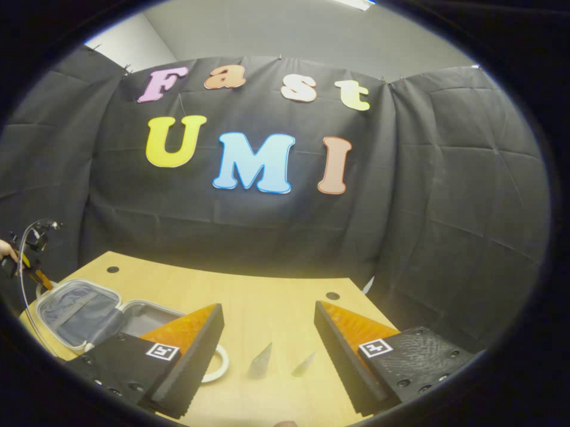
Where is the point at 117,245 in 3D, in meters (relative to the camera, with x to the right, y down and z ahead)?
(-0.940, 0.202, 0.746)

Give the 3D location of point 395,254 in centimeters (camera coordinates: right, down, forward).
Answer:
(58.9, 23.5, 86.2)

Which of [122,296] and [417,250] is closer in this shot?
[122,296]

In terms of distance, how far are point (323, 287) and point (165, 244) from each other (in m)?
0.783

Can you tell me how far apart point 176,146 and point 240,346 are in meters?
0.978

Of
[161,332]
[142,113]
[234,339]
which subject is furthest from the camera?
[142,113]

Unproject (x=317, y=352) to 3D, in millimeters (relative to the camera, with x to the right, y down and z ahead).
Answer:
(99, 414, 369)

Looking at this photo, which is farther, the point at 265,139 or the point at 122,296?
the point at 265,139

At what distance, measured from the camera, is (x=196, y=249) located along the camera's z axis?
0.836m

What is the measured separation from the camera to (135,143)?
72.3 cm

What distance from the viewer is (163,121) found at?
74.2 cm

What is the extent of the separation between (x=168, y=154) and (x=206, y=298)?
0.769 metres

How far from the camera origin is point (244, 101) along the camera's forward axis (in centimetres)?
80.8

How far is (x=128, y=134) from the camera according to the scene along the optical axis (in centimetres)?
70.6

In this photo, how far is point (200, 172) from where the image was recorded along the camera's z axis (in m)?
0.814

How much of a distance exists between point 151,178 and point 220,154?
38.3cm

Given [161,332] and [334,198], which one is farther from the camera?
[334,198]

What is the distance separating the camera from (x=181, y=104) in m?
0.758

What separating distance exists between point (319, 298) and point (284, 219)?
1.399ft

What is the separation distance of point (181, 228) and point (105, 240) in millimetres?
548

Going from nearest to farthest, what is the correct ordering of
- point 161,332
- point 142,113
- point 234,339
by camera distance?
point 161,332 → point 234,339 → point 142,113

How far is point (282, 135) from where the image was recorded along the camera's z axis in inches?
33.31

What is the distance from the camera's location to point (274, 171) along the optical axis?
0.857 meters
